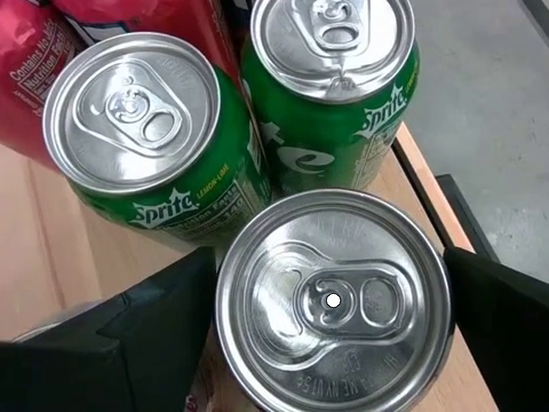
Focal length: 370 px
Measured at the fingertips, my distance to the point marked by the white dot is 1.9cm.
